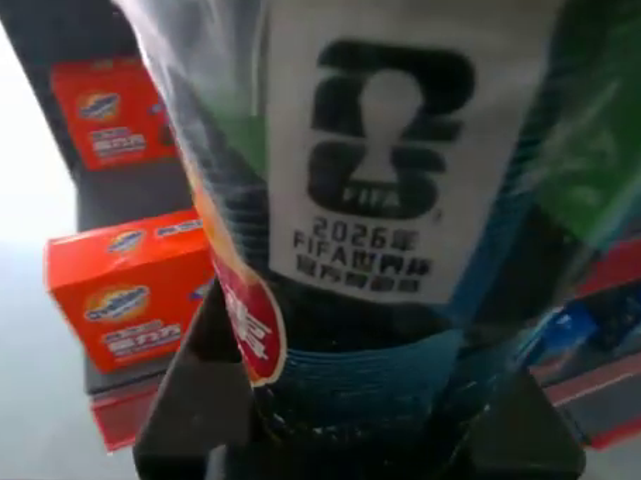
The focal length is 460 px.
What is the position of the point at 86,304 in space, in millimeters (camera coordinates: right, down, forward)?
(-134, 37, 257)

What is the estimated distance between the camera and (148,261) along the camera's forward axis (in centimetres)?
25.5

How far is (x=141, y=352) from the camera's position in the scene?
0.973ft

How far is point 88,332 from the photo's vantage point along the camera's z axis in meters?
0.27

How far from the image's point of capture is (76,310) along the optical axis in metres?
0.26

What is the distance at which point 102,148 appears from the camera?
431 millimetres

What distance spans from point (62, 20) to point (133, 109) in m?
0.09

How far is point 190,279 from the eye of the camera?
0.27 metres

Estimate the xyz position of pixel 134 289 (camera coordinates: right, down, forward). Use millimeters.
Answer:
(-108, 29, 262)

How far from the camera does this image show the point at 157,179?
0.45 metres

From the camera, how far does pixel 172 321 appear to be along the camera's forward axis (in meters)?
0.29

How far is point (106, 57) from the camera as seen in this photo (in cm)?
40.8

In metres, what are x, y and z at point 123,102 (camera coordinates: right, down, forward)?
(-0.178, -0.124, 0.411)

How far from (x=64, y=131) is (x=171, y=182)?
111 mm
